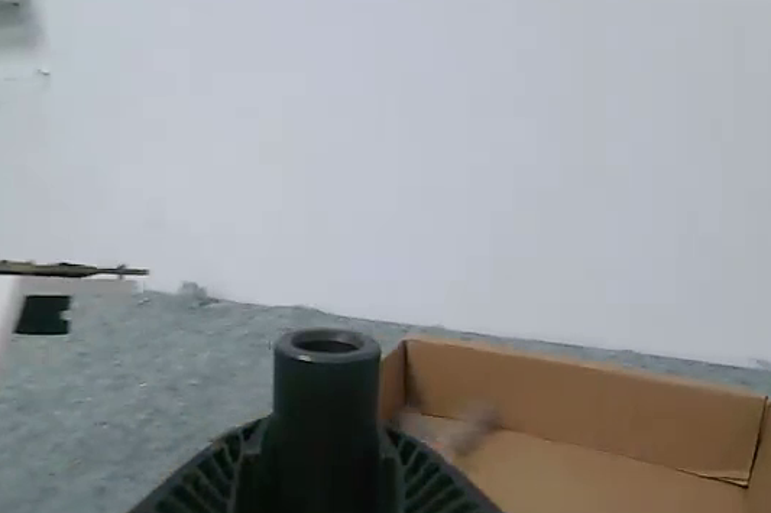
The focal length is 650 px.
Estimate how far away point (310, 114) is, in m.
0.442
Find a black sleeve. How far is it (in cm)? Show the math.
Pixel: (326, 419)
Edges: (263, 441), (380, 437)
Apparent size = sqrt((380 - 263)^2 + (441 - 437)^2) = 117 px
Physical size: about 2.1 cm
Distance = focal length * physical size / apparent size = 650 * 2.1 / 117 = 11.7 cm
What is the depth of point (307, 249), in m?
0.481
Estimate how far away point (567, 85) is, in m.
0.365
